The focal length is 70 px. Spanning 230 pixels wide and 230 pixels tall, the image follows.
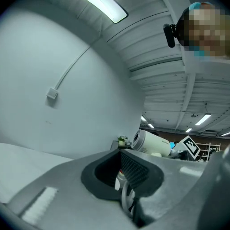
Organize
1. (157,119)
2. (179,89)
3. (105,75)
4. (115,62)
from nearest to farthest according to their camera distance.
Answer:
(105,75) → (115,62) → (179,89) → (157,119)

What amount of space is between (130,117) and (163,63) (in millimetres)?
1180

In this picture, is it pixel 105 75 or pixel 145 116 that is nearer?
pixel 105 75

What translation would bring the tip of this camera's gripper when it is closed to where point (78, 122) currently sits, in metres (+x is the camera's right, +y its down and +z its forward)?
(-0.411, 0.030, 0.570)

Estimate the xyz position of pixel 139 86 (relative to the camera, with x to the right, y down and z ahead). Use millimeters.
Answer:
(623, -723, 1568)

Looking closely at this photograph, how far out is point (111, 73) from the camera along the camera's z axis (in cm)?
93.4

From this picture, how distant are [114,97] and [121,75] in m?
0.450

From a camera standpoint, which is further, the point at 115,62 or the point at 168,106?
the point at 168,106

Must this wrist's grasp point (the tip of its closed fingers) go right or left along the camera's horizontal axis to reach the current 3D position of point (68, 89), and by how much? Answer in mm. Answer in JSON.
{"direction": "left", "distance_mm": 479}

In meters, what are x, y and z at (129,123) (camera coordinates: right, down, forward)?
(0.294, 0.178, 1.340)

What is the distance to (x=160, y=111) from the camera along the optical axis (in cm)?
222.4

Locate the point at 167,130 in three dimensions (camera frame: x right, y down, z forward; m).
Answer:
(3.296, 0.953, 3.520)

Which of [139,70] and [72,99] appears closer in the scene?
[72,99]

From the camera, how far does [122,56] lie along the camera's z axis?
1009 millimetres

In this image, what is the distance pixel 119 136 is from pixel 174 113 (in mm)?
2516

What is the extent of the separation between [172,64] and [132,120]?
1287 mm

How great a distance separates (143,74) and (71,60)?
1.132 m

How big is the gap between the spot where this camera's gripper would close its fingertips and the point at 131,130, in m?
1.385

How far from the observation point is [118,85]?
105.3cm

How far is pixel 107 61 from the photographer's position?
871 mm

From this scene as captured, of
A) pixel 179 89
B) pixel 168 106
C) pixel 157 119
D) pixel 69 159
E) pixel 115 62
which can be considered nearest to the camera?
pixel 69 159

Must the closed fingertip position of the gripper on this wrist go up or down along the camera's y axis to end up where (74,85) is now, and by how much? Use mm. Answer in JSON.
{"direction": "up", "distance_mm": 358}

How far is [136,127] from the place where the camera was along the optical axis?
61.71 inches

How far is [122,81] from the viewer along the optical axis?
111.0 cm

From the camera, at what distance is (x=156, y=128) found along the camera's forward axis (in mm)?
3804

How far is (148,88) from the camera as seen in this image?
154.9 centimetres

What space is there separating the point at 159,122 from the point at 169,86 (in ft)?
9.124
